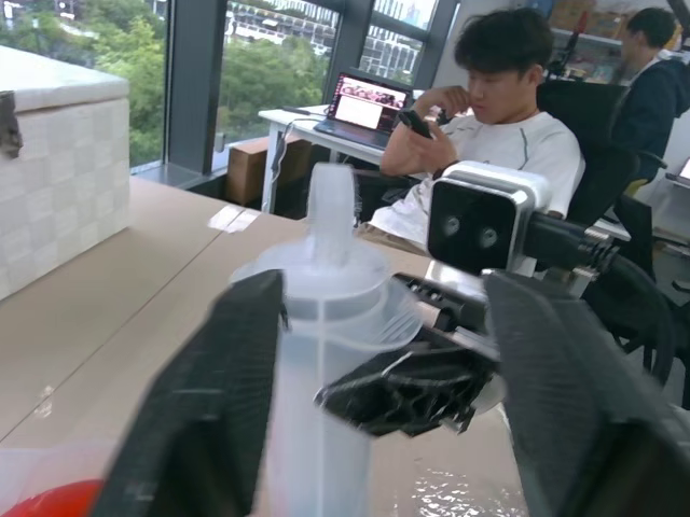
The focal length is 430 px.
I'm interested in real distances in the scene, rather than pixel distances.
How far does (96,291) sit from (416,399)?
0.41 meters

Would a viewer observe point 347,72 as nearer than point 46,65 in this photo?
No

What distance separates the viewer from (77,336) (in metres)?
0.38

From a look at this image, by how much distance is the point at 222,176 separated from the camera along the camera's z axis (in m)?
1.55

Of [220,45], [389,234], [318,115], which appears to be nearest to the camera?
[389,234]

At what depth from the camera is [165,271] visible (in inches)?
19.14

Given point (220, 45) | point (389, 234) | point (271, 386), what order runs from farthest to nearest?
point (220, 45) > point (389, 234) > point (271, 386)

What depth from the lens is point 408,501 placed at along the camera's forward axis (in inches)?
12.22

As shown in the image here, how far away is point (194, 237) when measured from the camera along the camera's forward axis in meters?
0.56

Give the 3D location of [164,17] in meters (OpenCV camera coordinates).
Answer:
(-0.548, -0.724, 1.272)

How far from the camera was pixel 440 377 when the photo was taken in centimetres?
13.8

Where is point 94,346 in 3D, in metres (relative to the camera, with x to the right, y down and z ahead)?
(-0.221, 0.077, 0.371)

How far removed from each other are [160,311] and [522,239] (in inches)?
14.37

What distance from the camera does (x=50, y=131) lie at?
0.38m

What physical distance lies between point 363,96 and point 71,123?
1.26 meters

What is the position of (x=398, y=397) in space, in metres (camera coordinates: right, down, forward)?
(0.016, 0.042, 0.130)

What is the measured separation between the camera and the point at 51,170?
1.307 feet

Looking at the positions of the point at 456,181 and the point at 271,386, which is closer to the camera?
the point at 271,386

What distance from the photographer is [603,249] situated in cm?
16.3

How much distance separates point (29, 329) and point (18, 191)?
0.399 feet

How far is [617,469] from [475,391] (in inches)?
3.58

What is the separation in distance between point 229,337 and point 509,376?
2.16 inches

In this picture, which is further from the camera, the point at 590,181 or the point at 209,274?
the point at 590,181
